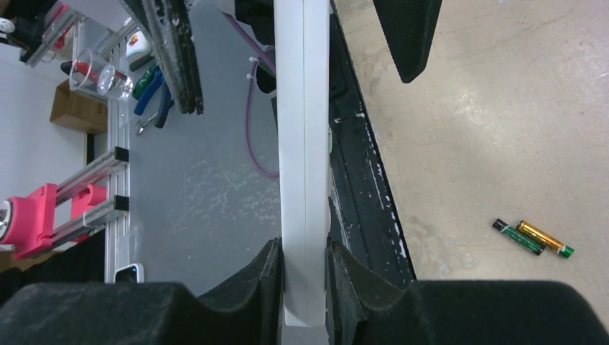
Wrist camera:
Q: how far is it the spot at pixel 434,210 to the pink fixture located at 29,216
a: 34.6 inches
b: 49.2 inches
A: a
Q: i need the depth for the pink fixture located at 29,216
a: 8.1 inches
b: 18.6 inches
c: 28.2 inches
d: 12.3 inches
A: c
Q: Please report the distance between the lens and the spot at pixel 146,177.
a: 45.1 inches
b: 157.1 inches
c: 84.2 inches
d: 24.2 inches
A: d
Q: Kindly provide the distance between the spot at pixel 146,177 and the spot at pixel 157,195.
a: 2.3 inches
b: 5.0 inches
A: a
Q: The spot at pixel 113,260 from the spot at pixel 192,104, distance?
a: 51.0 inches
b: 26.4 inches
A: b
